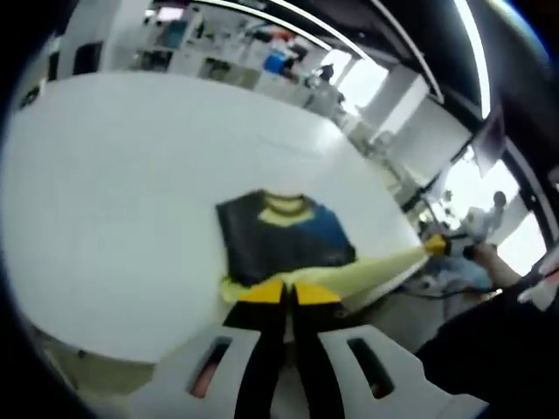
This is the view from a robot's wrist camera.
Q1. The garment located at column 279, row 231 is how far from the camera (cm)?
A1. It's about 39 centimetres away.

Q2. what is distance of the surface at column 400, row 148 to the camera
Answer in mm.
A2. I'd say 4085 millimetres.

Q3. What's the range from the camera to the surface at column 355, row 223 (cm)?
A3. 56 centimetres, roughly.

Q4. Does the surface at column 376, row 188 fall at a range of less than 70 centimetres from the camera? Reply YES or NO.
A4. NO

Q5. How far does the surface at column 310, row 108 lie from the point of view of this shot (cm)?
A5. It's 254 centimetres away.

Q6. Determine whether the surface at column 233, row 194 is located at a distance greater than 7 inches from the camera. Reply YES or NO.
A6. YES

